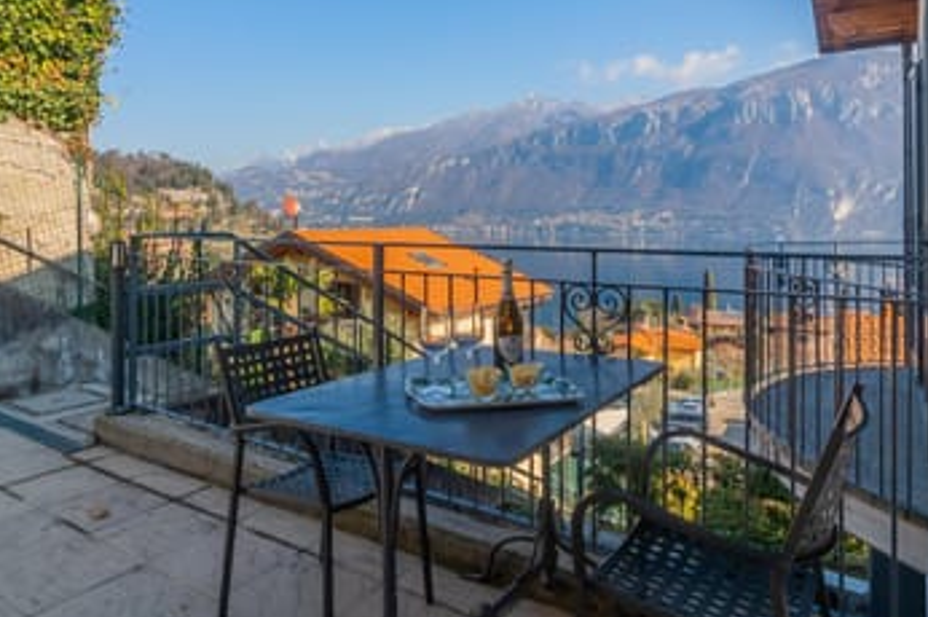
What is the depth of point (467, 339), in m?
2.10
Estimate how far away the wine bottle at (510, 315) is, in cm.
195.2
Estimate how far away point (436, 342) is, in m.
2.06
